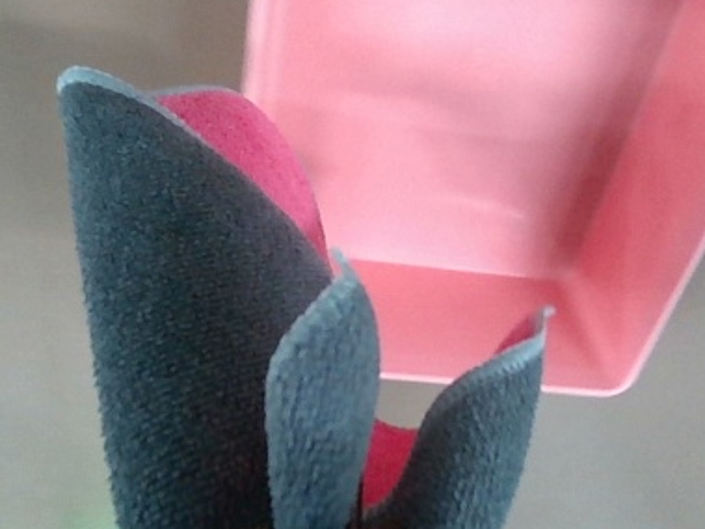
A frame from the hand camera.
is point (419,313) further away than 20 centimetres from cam Yes
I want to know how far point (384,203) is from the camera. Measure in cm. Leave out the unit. 47
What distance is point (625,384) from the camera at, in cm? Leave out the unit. 43
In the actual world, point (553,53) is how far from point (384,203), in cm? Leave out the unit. 14
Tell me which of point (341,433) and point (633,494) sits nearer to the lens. point (341,433)
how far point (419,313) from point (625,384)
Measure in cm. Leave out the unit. 13
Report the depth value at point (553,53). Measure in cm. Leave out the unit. 41
